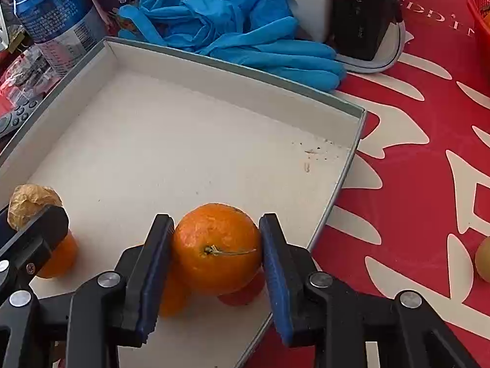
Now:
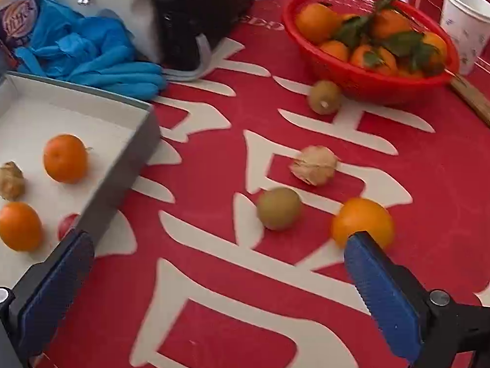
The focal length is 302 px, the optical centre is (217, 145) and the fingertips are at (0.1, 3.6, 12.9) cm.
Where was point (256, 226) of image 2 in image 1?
[467, 275]
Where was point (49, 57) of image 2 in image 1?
[170, 20]
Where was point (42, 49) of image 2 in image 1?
[161, 9]
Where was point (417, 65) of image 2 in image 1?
out of view
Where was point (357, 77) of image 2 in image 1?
out of view
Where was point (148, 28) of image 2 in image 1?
out of view
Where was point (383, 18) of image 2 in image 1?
out of view
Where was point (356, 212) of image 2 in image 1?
out of view
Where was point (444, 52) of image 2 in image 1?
out of view
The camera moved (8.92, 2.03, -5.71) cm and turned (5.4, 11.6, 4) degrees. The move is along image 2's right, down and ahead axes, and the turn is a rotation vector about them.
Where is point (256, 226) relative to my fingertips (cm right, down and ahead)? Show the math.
In image 1: (467, 275)
Lens distortion: too large to triangulate
Depth by eye: about 18.2 cm
Right of the camera = (x - centre x) * depth / focal length = (256 - 217) * 18.2 / 302 = 2.4 cm
Down from the camera = (y - centre y) * depth / focal length = (226 - 145) * 18.2 / 302 = 4.9 cm
Offset = (right, down, depth) - fingertips = (2.4, 4.9, 18.2) - (0.1, 3.6, 12.9) = (2.3, 1.3, 5.3) cm
Between the fingers? no
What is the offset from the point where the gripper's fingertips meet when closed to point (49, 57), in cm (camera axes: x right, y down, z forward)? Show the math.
In image 1: (170, 20)
Lens distortion: too large to triangulate
Depth by eye: about 27.4 cm
Right of the camera: about -17.8 cm
Down from the camera: about -9.3 cm
Offset = (right, down, depth) - fingertips = (-17.8, -9.3, 27.4) - (0.1, 3.6, 12.9) = (-17.9, -12.9, 14.5) cm
Between the fingers? no
